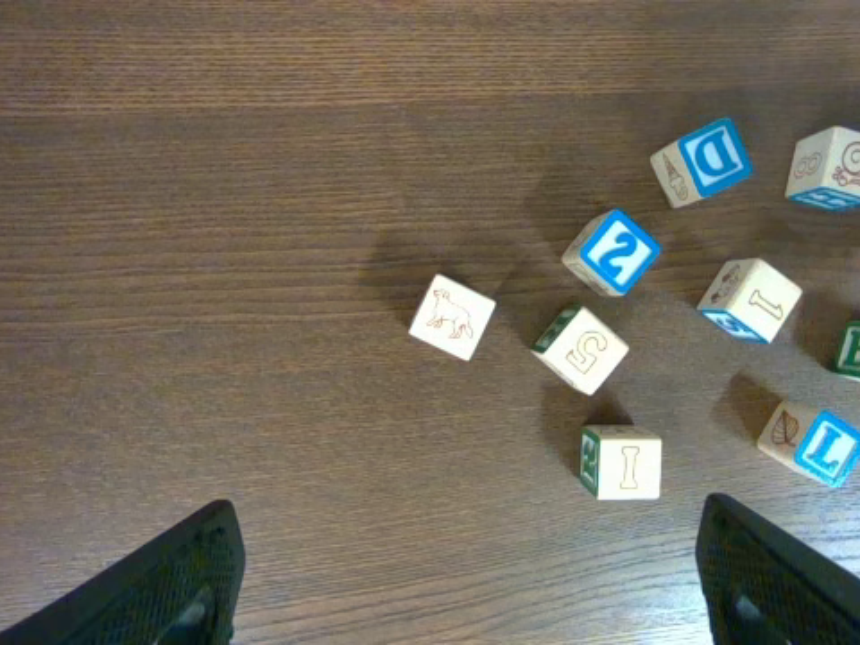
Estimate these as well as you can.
If paint floods the photo upward from the bottom, does the numbered cube at <577, 346> stay clear of it longer than the pale cube at <619, 447>?
=> yes
Hooking the pale cube at <619, 447> and towing it rightward across the picture would take it which way, away from the centre or toward the centre?
=> away from the centre
In a left-right flipped copy of this image, is the numbered cube at <577, 346> to the right or left of the gripper?
=> left
In top-left-origin pixel coordinates, is the y of the numbered cube at <577, 346> minus the y of the pale cube at <619, 447> negative or positive?
=> negative
